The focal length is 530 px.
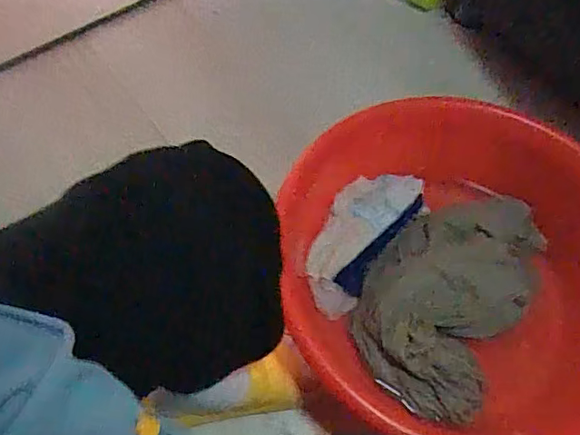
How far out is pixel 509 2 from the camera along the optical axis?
1115mm

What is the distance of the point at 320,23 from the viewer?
4.350 feet

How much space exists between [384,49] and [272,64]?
0.952ft

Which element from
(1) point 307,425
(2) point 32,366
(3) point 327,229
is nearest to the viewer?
(2) point 32,366

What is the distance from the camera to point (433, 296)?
2.449 feet

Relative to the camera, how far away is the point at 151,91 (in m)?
1.185

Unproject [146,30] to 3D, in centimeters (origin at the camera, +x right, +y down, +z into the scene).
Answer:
(-29.8, -38.6, 110.3)

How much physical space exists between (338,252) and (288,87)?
79.4 centimetres

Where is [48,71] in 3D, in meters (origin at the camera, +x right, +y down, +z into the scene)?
(-0.455, -0.274, 0.991)

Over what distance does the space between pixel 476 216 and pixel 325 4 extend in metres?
0.725

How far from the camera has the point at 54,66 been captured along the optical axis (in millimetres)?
994

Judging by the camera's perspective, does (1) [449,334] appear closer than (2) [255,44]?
Yes

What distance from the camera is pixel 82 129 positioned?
1.019 meters

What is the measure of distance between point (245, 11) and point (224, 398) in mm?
972

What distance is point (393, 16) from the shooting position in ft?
4.044

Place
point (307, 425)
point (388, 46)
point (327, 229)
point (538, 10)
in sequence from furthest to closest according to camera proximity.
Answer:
1. point (388, 46)
2. point (538, 10)
3. point (327, 229)
4. point (307, 425)

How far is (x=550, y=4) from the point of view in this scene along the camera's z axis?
1.072m

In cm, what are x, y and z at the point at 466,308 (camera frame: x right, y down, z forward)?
(24.2, 12.5, 73.2)

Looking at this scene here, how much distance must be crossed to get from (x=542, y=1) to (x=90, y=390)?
3.691 ft

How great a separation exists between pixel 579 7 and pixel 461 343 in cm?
72.1

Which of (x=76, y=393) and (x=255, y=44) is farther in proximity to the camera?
(x=255, y=44)

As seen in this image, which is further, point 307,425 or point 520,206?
point 520,206

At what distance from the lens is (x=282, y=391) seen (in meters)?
0.666
